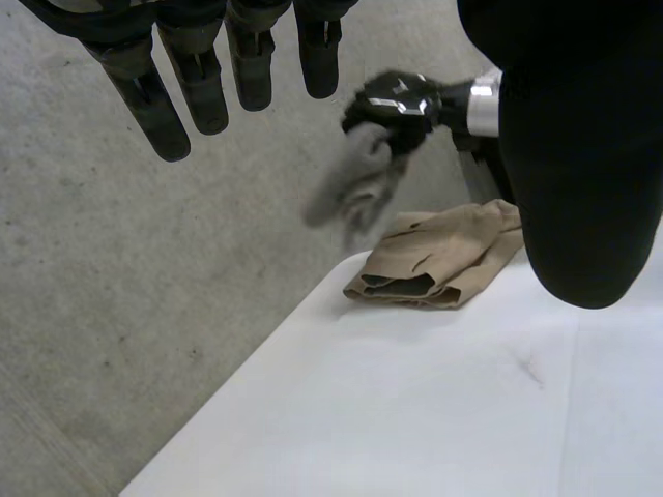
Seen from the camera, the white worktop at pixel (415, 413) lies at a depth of 0.399 m.
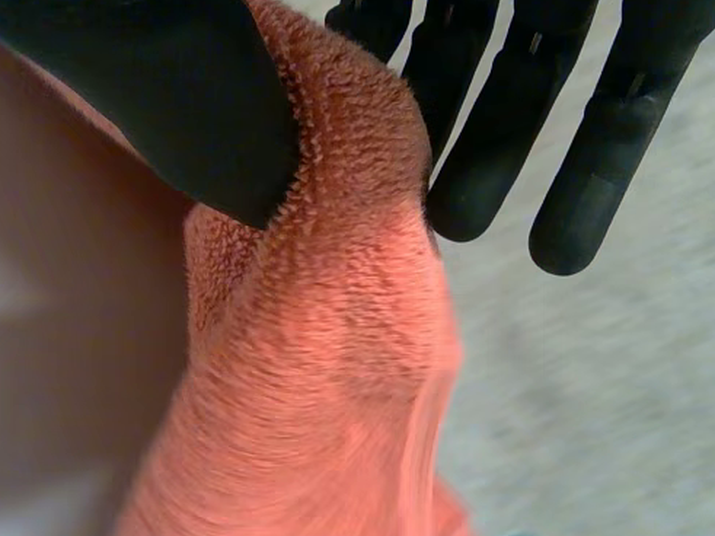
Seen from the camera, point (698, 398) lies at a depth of 0.456 m.
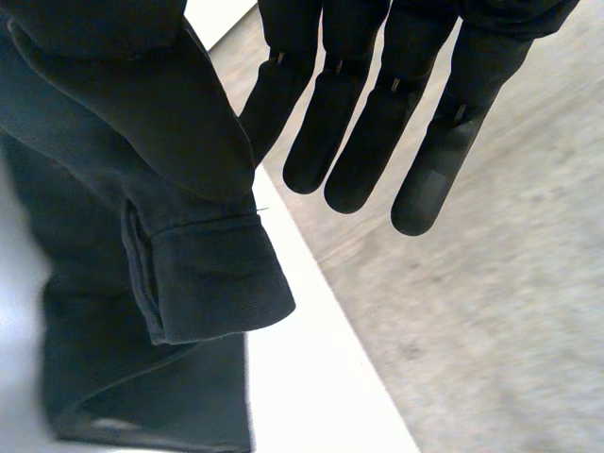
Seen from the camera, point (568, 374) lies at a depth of 0.499 m.
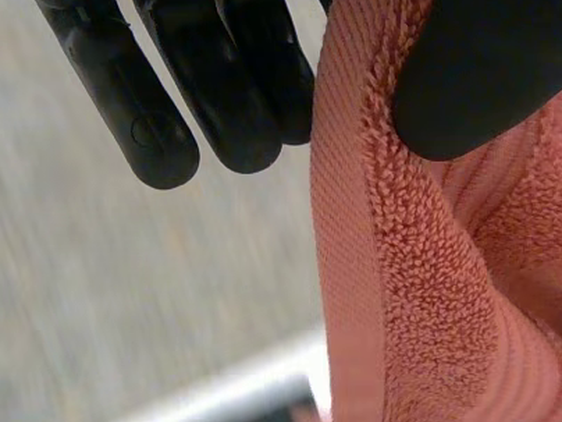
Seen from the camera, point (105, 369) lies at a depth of 0.585 m.
